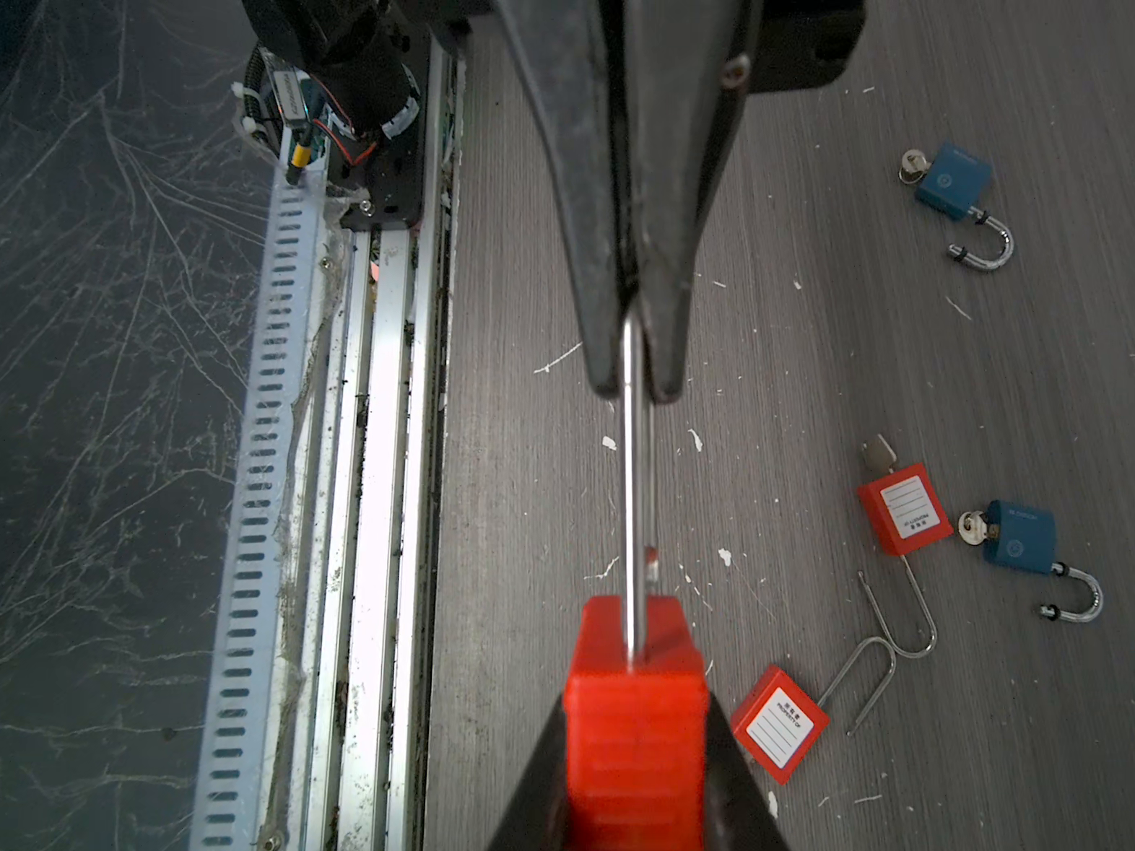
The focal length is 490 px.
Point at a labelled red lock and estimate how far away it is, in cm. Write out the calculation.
Location: (899, 500)
Edges: (873, 526), (936, 497)
Size in the image = sqrt((936 - 873)^2 + (526 - 497)^2) = 69 px
Actual size: about 4.3 cm
Distance = focal length * actual size / size in the image = 490 * 4.3 / 69 = 30.5 cm
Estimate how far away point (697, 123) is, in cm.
6.8
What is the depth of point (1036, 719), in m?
0.298
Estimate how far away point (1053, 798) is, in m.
0.289
